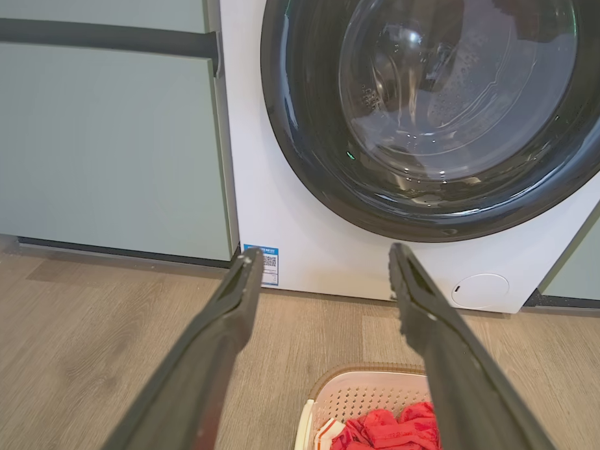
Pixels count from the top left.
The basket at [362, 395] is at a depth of 45.5 cm.
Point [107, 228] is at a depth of 66.9 cm.
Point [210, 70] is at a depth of 43.8 cm.
